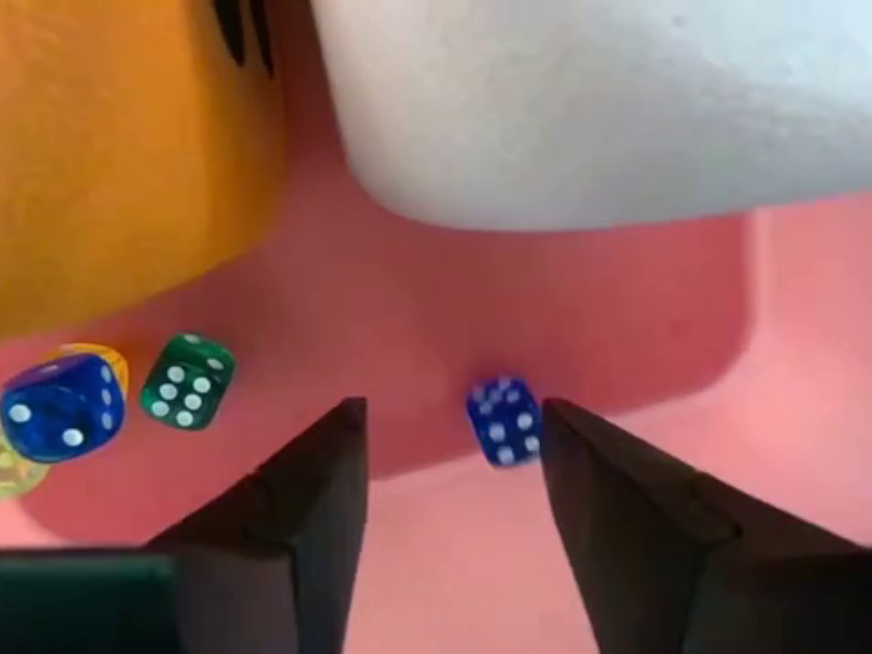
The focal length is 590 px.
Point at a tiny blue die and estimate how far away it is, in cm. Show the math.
Pixel: (504, 422)
Opposite edges: (498, 378), (513, 466)
Size in the image = √((513 - 498)² + (466 - 378)²) = 89 px
True size ≈ 1.9 cm
Depth = focal length × true size / size in the image = 590 × 1.9 / 89 = 12.6 cm
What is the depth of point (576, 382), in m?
0.13
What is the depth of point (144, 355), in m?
0.12
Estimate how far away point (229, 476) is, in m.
0.13
